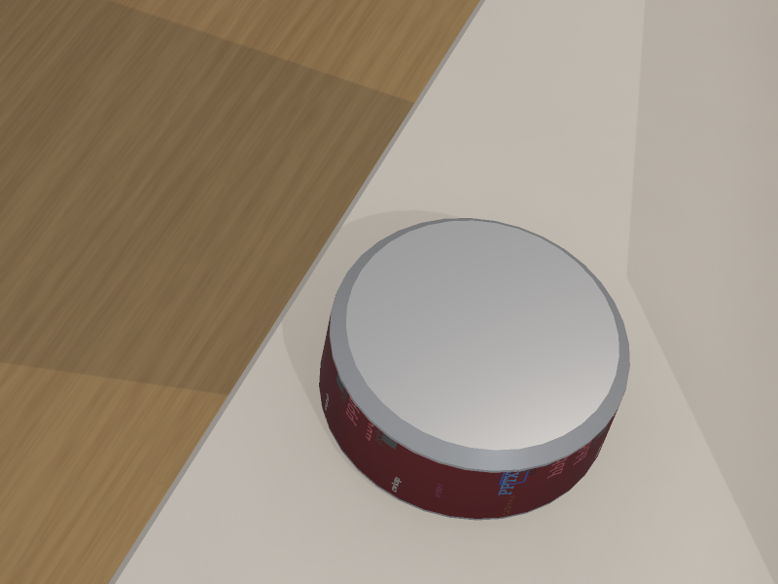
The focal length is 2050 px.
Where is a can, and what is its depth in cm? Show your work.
Position in the image: (472, 368)
Edge pixels: (326, 332), (619, 406)
Size in the image = sqrt((619 - 326)**2 + (406 - 332)**2) = 302 px
Real size ~ 8.3 cm
Distance = focal length * real size / size in the image = 2050 * 8.3 / 302 = 56.3 cm
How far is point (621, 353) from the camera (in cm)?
57.2
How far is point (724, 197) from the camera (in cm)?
65.6
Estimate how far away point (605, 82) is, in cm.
67.8
